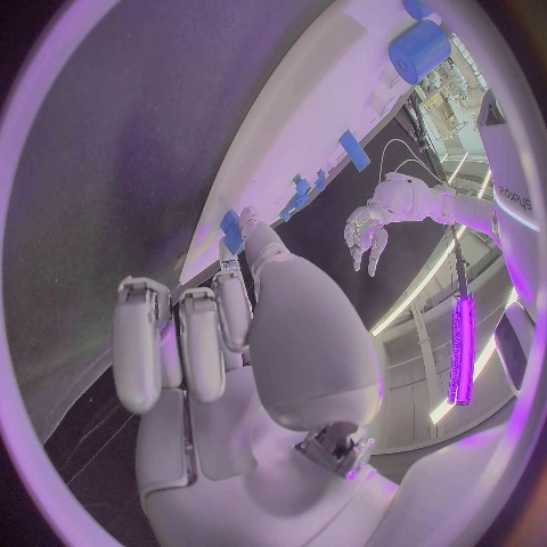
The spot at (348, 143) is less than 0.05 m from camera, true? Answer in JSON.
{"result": false}
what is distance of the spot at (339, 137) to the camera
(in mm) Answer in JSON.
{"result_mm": 118}
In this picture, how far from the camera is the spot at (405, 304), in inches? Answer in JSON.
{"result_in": 68.2}
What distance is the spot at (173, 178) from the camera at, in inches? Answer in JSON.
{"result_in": 2.2}
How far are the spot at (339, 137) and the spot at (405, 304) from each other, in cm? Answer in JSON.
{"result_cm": 259.7}
